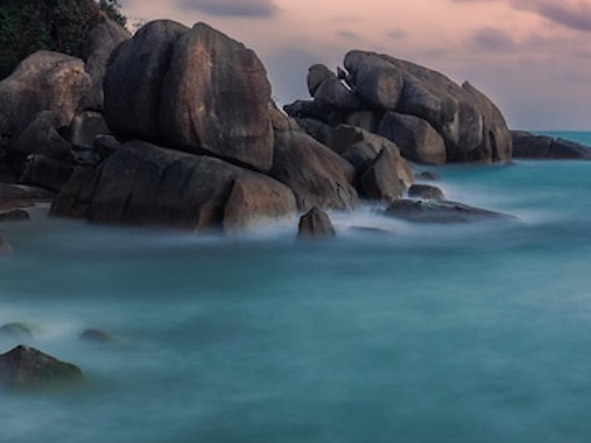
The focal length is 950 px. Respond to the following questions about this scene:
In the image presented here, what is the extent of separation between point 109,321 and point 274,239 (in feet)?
22.2

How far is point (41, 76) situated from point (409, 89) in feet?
75.3

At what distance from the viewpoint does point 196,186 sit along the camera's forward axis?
1801cm

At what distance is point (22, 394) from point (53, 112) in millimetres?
18150

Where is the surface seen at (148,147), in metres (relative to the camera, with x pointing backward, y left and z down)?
(-18.80, 2.89, -1.46)

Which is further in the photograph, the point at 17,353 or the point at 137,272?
the point at 137,272

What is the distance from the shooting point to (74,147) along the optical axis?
976 inches

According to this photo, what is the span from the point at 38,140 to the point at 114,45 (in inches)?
286

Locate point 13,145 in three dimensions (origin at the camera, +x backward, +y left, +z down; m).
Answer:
(-23.75, 7.03, -1.89)

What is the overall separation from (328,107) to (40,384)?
3999 centimetres

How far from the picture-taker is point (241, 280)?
1410 centimetres

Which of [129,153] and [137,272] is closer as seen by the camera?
[137,272]

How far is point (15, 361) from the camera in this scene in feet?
26.7

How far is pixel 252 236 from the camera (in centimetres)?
1763

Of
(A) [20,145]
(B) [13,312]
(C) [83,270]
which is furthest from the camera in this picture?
(A) [20,145]

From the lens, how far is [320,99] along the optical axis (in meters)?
47.6

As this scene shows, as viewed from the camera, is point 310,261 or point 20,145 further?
point 20,145

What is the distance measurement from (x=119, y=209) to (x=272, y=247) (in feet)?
11.3

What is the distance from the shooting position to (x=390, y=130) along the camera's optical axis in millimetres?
44280

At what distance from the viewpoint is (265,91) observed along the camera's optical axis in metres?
19.6

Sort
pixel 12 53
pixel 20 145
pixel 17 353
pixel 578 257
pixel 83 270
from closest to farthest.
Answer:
pixel 17 353 < pixel 83 270 < pixel 578 257 < pixel 20 145 < pixel 12 53

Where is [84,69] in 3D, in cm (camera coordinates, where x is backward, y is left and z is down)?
(-2710, 599, -430)

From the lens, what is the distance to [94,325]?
11006mm
